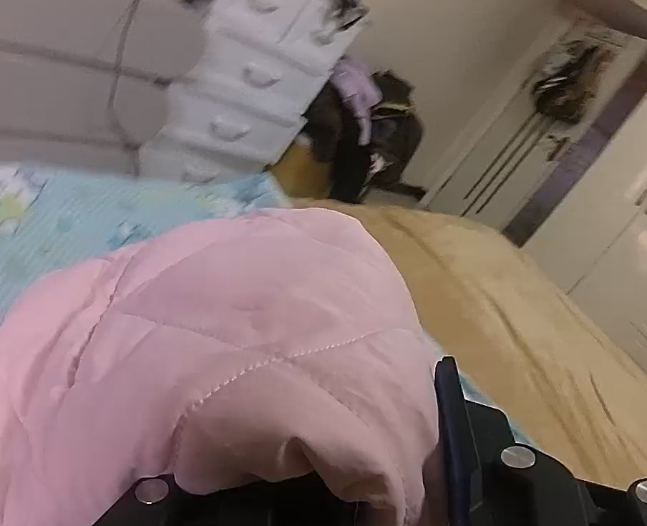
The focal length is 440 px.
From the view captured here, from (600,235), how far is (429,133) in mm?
1338

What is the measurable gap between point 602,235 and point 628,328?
584 mm

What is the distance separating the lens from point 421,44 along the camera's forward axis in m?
2.124

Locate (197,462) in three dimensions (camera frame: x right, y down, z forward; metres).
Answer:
(-0.023, 0.034, 0.069)

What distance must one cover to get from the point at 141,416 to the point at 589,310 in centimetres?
269.2

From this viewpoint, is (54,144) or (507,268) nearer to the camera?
(54,144)

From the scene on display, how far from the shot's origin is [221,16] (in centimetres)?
102.6

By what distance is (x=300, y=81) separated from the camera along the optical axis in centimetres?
138.4

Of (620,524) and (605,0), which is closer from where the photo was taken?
(620,524)

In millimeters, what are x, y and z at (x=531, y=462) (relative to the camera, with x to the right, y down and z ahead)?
(37, 37, 68)

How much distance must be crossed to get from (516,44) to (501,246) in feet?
6.946

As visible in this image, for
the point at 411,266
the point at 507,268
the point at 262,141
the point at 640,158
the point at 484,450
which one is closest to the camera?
the point at 484,450

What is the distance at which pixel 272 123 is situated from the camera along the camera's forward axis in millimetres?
1427

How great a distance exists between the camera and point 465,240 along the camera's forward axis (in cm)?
116.1

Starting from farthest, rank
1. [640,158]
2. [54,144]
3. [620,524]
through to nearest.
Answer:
[640,158] → [54,144] → [620,524]

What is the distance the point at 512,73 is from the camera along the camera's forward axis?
2908 millimetres

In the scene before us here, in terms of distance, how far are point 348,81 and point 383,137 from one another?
0.509 meters

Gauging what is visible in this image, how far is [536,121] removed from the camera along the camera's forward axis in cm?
270.6

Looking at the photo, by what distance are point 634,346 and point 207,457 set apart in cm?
274.4

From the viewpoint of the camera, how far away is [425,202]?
3.387 metres

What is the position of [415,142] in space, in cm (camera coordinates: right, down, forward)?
(46.1, -62.2, 217.5)

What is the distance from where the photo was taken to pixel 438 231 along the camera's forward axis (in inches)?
41.65

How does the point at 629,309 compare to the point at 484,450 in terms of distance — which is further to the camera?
the point at 629,309
